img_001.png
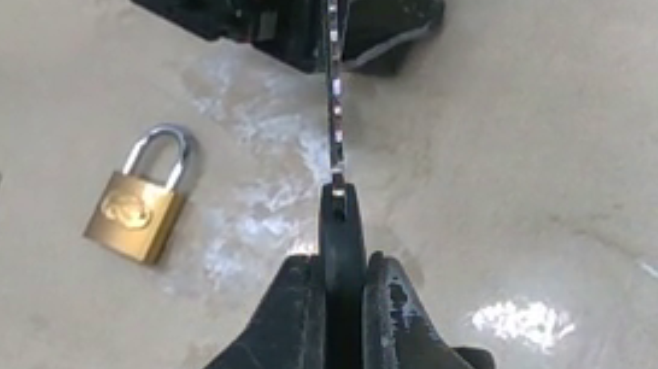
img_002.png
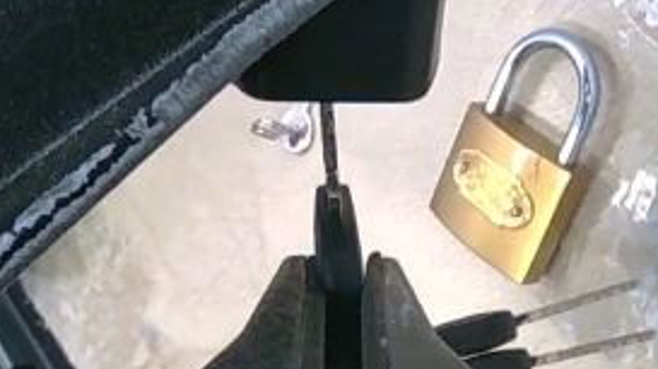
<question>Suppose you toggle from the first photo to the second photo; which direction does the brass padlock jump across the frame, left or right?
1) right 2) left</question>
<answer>1</answer>
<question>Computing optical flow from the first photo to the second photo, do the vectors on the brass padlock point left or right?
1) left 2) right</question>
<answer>2</answer>
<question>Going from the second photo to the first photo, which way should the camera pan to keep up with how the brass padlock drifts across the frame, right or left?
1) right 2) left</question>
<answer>2</answer>
